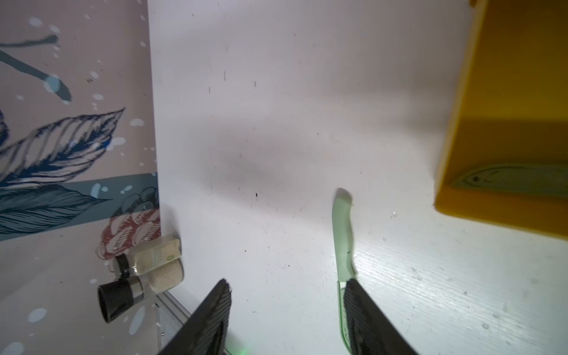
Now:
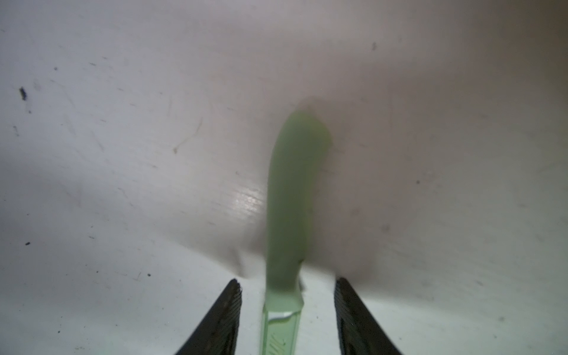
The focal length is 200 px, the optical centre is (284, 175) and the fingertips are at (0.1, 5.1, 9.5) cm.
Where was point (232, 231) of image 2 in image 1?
[322, 242]
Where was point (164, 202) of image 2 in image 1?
[296, 230]
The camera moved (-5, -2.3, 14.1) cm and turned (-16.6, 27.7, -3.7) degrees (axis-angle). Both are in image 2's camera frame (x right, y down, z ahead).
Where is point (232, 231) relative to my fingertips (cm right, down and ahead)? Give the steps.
Match in image 1: (322, 242)
Lens distortion: small, but non-square pixels can throw off triangulation
Estimated depth ~ 9.3 cm
Right of the camera ~ -2.4 cm
Down from the camera ~ 2.4 cm
Offset = (right, down, depth) - fingertips = (-2.4, 2.4, 9.3) - (0.1, 5.1, 9.5) = (-2.5, -2.7, -0.2) cm
Would closing now pinch that exact spot? no
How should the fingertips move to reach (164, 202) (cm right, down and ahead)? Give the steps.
Match in image 1: (296, 230)
Lens distortion: small, but non-square pixels can throw off triangulation
Estimated depth ~ 9.1 cm
Right of the camera = (x - centre x) * depth / focal length = (164 - 284) * 9.1 / 200 = -5.5 cm
Down from the camera = (y - centre y) * depth / focal length = (202 - 175) * 9.1 / 200 = 1.2 cm
Offset = (right, down, depth) - fingertips = (-5.5, 1.2, 9.1) - (0.1, 5.1, 9.5) = (-5.6, -3.9, -0.4) cm
Would closing now pinch that exact spot? no
